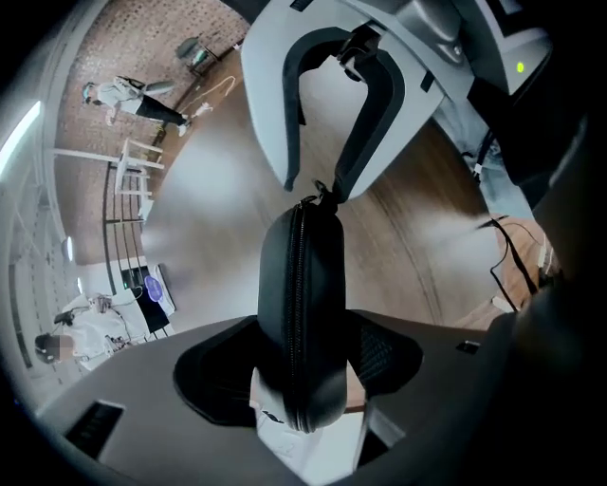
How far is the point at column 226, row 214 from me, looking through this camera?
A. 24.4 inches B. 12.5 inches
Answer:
B
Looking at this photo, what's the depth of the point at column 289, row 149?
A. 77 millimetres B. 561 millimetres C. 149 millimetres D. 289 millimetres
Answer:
A
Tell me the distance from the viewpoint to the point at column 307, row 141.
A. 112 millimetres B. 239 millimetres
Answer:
B
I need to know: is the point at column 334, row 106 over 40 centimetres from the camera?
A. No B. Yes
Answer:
A
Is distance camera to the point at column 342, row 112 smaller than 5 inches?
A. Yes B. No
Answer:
B
